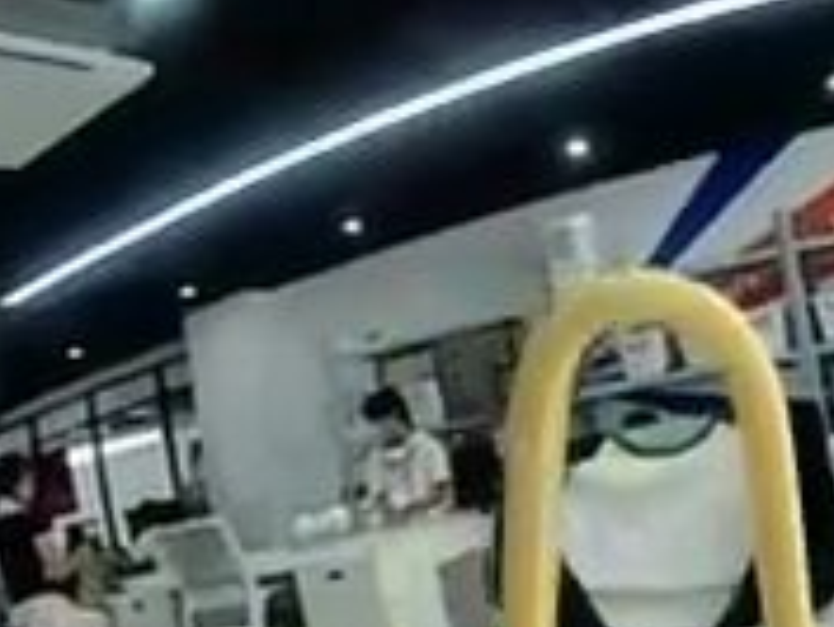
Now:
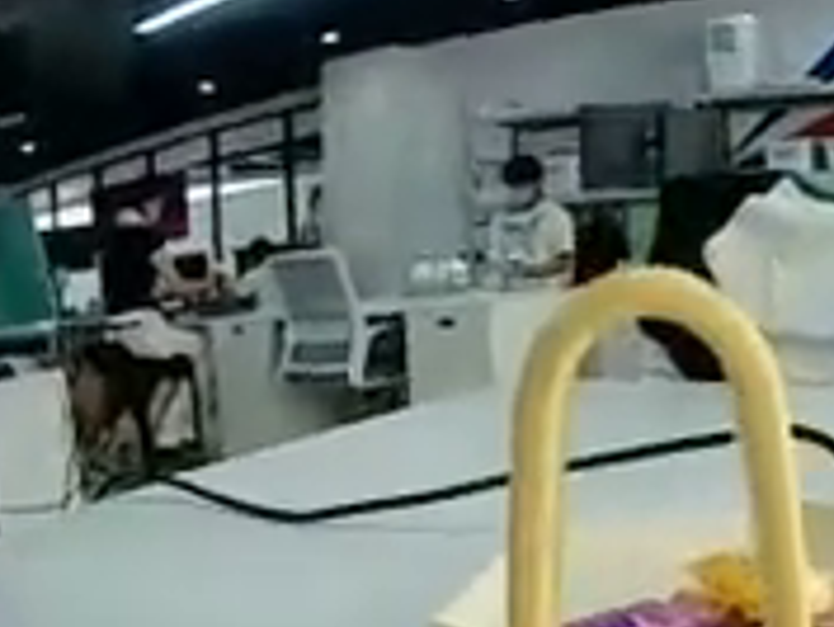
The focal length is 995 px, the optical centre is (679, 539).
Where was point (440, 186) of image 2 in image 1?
[313, 427]
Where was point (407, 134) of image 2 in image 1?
[274, 378]
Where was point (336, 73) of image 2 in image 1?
[198, 324]
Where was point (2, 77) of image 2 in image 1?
out of view
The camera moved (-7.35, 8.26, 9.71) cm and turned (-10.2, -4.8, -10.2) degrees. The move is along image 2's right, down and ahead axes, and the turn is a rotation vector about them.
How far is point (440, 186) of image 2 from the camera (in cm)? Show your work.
Same point in image 1: (313, 427)
Lens distortion: too large to triangulate
Estimated depth ≈ 533.8 cm
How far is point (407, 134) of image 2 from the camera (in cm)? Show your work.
Same point in image 1: (274, 378)
Lens distortion: too large to triangulate
Estimated depth ≈ 521.3 cm
